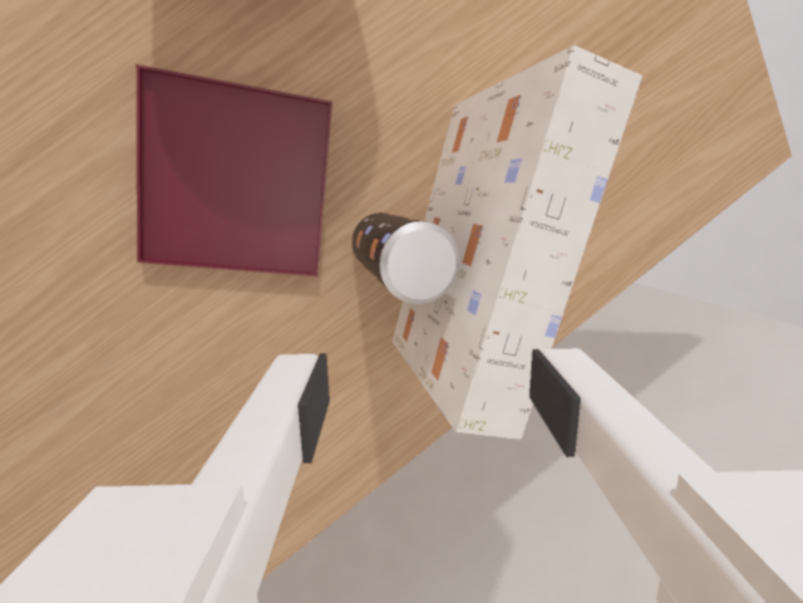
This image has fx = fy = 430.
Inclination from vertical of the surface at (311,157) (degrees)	90°
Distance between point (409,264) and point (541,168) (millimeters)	94 mm
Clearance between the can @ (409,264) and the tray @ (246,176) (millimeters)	28 mm
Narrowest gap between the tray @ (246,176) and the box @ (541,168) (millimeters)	85 mm
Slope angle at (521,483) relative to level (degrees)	90°
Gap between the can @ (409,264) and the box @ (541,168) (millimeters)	10 mm
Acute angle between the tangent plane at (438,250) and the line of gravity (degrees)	90°
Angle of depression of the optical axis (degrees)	70°
